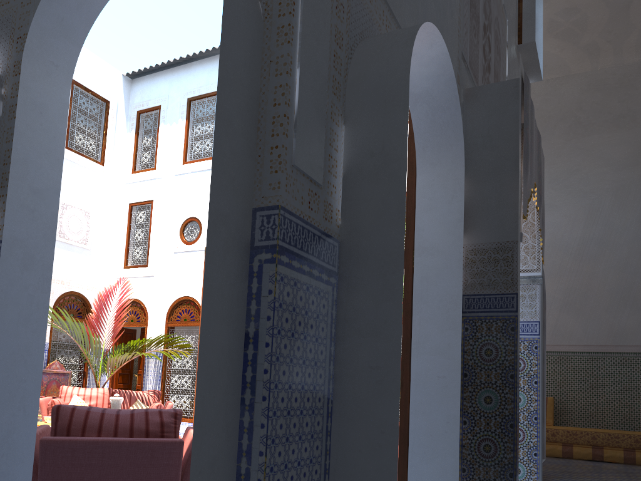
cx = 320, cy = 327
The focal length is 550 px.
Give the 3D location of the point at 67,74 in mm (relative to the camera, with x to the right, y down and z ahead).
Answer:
(-712, -712, 1545)

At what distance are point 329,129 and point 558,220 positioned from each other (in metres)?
6.94

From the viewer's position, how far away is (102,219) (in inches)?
306

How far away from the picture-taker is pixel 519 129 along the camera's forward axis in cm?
273

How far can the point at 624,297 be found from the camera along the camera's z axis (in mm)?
7009

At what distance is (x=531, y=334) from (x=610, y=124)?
5244 millimetres

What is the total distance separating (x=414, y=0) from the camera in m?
2.05

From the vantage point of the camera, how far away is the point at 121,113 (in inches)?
318

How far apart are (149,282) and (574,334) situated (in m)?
5.79

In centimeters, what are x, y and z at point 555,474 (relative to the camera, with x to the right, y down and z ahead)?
(221, 138, 515)

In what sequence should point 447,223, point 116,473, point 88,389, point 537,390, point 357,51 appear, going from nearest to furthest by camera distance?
point 357,51 → point 447,223 → point 116,473 → point 537,390 → point 88,389

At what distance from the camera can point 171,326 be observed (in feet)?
24.2

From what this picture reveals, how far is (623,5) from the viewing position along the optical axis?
6243 mm

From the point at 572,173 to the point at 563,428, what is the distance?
3.45m

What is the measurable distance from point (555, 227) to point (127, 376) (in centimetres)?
637

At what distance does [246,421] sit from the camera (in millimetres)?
1161

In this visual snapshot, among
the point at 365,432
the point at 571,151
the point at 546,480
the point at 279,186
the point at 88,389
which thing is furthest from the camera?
the point at 571,151

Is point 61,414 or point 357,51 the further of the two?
point 61,414

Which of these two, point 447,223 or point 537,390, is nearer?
point 447,223

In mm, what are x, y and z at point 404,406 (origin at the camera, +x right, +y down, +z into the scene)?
(342, 326, 2246)

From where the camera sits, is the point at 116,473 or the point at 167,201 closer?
the point at 116,473

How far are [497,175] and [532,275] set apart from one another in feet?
3.58

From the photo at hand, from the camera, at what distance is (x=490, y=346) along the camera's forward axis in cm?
267
